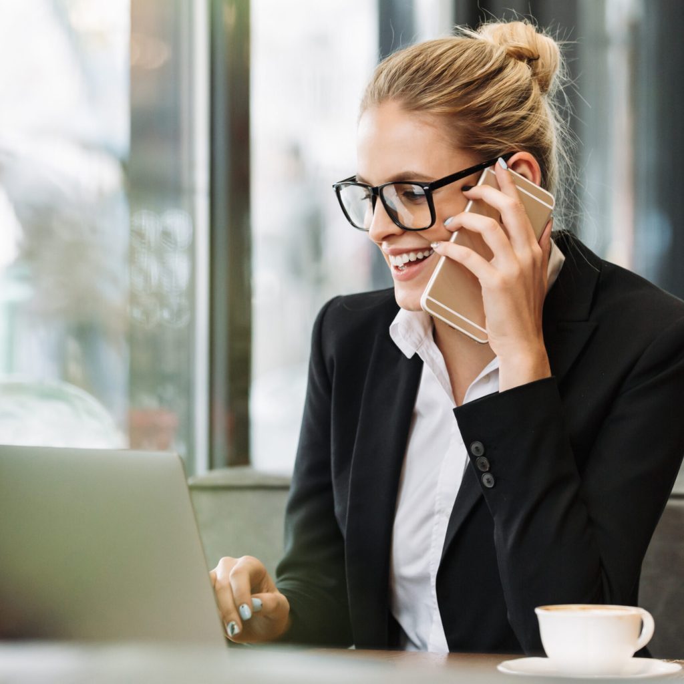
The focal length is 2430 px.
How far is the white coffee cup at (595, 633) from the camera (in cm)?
198.4
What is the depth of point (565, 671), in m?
1.997
